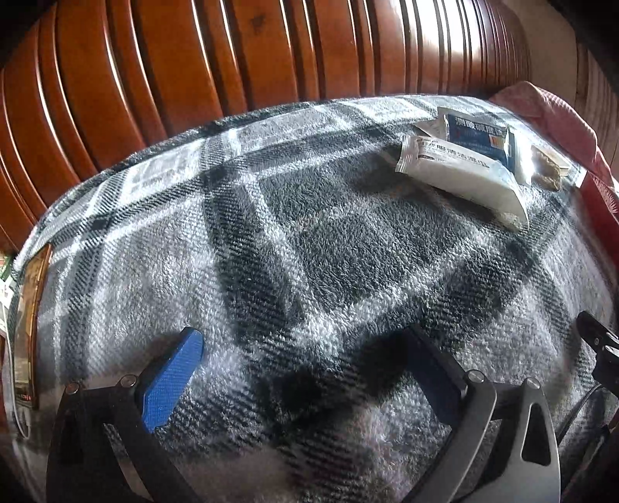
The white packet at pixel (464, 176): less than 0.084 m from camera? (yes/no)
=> no
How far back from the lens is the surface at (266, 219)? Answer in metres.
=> 0.213 m
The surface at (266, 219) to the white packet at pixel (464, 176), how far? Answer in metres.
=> 0.203 m
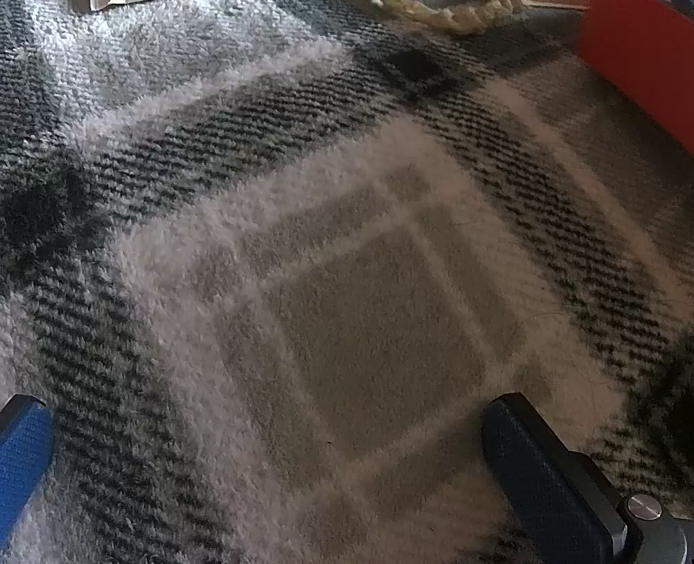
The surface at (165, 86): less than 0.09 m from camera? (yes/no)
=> no
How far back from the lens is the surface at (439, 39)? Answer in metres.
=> 0.167 m
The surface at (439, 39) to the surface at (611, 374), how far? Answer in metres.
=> 0.133 m
